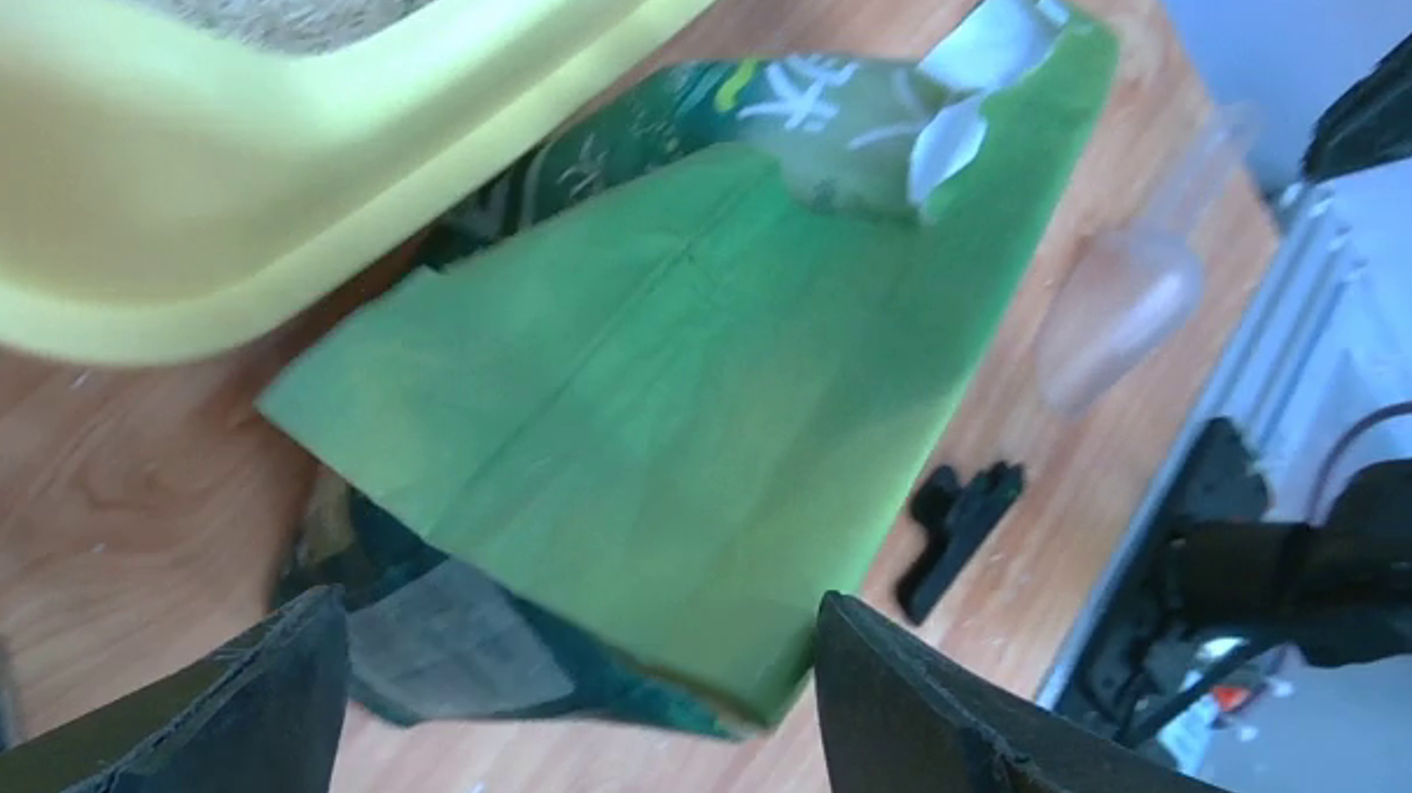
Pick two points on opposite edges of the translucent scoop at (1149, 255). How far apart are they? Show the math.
Physical size ≈ 5.5 cm
Endpoints: (1120, 227), (1197, 302)
Size in pixels = √((1197 − 1120)² + (302 − 227)²) = 107 px
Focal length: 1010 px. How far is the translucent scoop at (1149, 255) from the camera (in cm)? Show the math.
Depth = focal length × physical size / size in pixels = 1010 × 5.5 / 107 = 51.9 cm
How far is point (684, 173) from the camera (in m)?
0.22
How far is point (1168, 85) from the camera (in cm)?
58.0
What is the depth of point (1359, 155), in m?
0.20
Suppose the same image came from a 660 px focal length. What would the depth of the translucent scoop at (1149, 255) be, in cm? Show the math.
Depth = focal length × physical size / size in pixels = 660 × 5.5 / 107 = 33.9 cm
